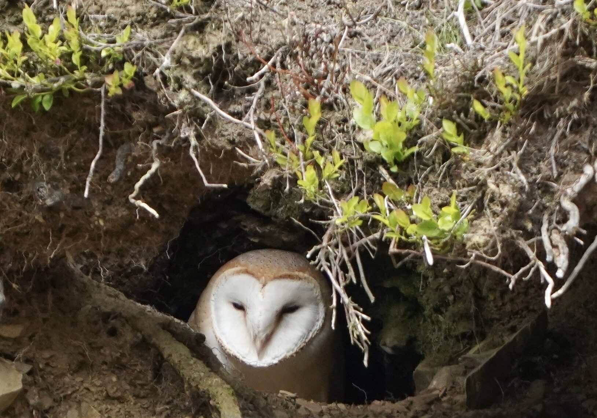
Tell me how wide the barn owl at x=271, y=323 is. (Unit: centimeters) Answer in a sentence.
I'd say 13.6 centimetres.
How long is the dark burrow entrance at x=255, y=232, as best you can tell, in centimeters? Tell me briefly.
23.6 centimetres or so.
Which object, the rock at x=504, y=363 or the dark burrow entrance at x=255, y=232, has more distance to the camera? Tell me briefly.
The dark burrow entrance, by depth.
